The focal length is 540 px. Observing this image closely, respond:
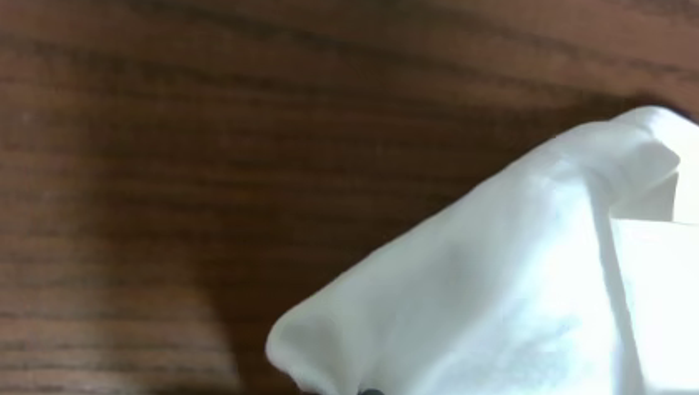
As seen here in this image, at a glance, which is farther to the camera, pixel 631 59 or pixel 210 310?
pixel 631 59

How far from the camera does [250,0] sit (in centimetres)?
12.5

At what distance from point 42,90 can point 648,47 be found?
0.152m

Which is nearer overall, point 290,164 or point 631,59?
point 290,164

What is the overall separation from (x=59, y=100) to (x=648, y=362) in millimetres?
149

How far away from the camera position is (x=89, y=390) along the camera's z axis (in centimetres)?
11.8

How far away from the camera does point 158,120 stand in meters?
0.121

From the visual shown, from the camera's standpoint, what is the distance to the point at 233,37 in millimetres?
124

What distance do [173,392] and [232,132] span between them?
61 mm

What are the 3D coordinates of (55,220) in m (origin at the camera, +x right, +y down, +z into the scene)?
(-0.064, 0.005, 0.116)

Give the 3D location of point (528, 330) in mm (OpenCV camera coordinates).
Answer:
(40, 30, 120)

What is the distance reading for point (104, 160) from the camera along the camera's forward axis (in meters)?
0.118

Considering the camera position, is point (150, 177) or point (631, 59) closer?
point (150, 177)

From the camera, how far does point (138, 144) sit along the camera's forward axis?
4.72 inches

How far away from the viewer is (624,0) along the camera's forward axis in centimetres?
14.7

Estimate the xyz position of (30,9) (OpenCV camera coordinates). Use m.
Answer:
(-0.067, -0.040, 0.115)

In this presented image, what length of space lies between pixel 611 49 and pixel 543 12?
2.2 centimetres

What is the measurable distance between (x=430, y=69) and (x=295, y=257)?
5.7 cm

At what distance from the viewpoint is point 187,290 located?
123 mm

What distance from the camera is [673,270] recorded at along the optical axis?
130 millimetres

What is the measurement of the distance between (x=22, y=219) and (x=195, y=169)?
0.038 meters
